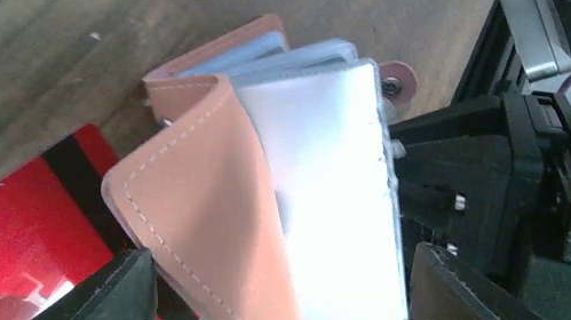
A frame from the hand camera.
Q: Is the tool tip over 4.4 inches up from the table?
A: no
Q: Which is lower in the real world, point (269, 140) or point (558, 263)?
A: Point (269, 140) is lower.
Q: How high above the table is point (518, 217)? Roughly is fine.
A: It's 4 inches up.
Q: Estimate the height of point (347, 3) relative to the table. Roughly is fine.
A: It's 0 inches up.
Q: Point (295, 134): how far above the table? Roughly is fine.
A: It's 2 inches up.
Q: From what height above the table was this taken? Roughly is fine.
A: The camera is at 5 inches.
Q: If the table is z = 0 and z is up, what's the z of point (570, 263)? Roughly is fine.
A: Its height is 4 inches.
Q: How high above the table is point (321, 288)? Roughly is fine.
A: It's 2 inches up.
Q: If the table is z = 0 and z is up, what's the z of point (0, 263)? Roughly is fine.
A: It's 0 inches up.
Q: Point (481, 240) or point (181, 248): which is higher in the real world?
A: It's point (481, 240).
